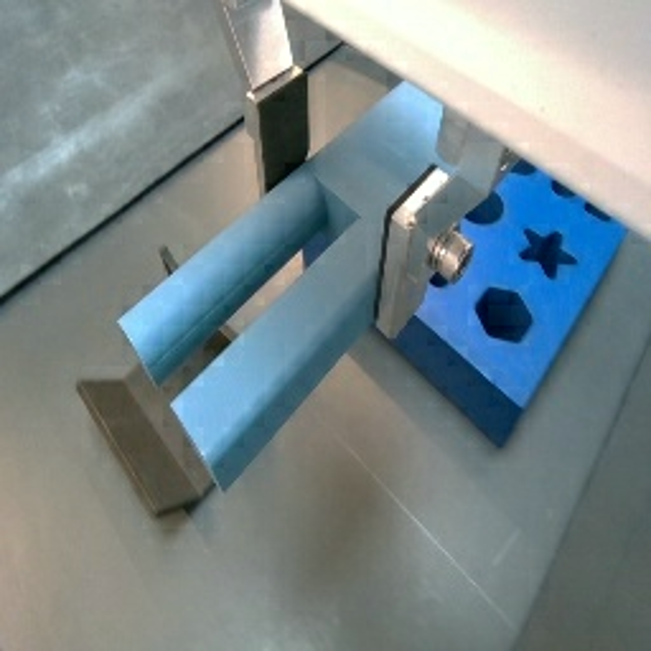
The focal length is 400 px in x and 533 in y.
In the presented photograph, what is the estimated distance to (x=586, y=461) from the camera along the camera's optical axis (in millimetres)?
300

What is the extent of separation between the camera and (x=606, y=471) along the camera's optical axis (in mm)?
282

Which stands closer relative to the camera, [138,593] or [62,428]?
[138,593]

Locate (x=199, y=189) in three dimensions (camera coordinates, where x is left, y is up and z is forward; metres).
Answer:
(0.145, 0.125, 0.484)

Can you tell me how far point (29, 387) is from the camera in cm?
36.6

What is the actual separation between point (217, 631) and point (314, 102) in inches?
19.24

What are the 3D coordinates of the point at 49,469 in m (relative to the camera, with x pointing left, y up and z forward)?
(0.224, -0.090, 0.327)

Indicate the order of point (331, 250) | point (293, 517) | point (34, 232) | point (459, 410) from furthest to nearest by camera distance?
point (34, 232) > point (459, 410) > point (293, 517) > point (331, 250)

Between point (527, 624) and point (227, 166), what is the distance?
18.05 inches

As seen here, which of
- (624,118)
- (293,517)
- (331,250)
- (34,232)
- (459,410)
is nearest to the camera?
(624,118)

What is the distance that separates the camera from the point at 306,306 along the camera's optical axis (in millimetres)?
118

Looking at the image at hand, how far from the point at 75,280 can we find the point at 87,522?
0.21 m

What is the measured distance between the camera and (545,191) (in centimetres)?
36.8

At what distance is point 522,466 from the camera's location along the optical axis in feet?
0.99

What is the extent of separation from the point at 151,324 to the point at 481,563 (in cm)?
25.5

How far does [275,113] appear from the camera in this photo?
0.454 feet

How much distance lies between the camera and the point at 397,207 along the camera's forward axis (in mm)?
108

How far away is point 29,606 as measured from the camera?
280mm

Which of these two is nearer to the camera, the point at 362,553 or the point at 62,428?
the point at 362,553

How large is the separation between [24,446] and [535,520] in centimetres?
41.5

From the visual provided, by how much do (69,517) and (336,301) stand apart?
299 millimetres

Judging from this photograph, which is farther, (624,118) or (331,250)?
(331,250)

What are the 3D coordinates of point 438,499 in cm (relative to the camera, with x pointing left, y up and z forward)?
(-9.0, -9.8, 29.5)
